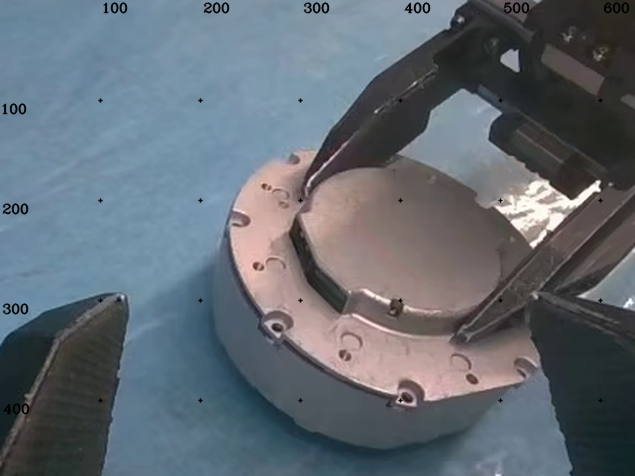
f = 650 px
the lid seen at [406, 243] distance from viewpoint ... 181 millimeters
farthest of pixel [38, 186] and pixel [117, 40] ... pixel [117, 40]
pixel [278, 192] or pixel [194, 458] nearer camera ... pixel [194, 458]
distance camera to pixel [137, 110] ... 250 millimeters
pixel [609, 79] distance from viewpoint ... 180 millimeters
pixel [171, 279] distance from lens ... 196 millimeters
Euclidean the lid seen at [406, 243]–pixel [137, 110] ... 129 millimeters
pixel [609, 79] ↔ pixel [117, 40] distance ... 199 millimeters
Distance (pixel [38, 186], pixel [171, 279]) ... 58 millimeters
